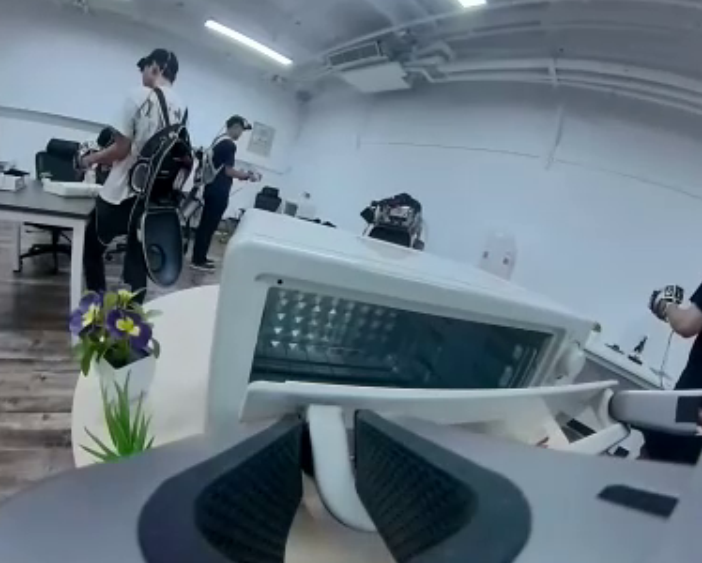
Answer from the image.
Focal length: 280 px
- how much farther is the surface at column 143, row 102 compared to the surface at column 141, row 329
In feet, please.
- 2.4 feet.
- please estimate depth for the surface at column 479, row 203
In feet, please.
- 8.9 feet.
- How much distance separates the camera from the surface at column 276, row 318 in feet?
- 1.4 feet.
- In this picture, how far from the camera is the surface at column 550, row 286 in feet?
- 7.3 feet.
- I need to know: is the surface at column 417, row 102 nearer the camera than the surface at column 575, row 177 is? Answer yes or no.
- No.
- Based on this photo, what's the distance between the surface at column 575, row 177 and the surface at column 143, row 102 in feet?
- 10.4 feet.
